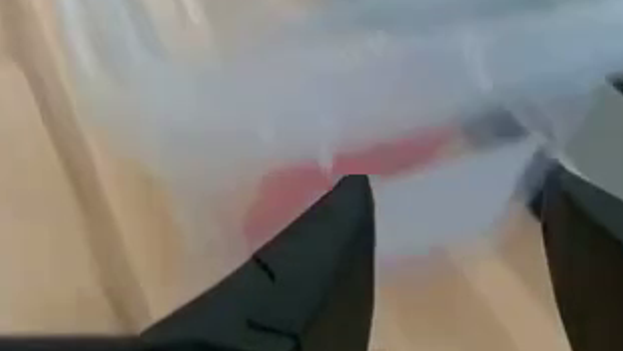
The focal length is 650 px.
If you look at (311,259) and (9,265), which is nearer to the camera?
(311,259)

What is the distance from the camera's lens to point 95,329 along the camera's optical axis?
283mm

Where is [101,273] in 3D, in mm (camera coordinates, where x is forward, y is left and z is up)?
(299, 89, -41)

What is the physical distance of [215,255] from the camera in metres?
0.307

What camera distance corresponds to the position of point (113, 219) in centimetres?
31.7

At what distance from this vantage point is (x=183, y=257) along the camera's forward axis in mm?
307

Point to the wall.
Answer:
[359, 167]

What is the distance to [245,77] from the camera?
0.161 meters

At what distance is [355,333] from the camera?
89 millimetres

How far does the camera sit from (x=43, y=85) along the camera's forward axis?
36.8cm

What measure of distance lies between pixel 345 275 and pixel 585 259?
0.031m

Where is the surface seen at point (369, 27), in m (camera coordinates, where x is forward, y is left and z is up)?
(0.178, -0.016, 0.041)

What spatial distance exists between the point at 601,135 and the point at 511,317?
4.583 feet

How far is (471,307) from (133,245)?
0.508ft

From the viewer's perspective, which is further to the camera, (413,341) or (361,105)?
(413,341)

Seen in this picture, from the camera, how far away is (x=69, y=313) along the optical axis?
0.940 feet

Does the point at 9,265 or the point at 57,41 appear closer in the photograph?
the point at 9,265

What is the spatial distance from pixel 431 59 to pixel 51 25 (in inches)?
11.84
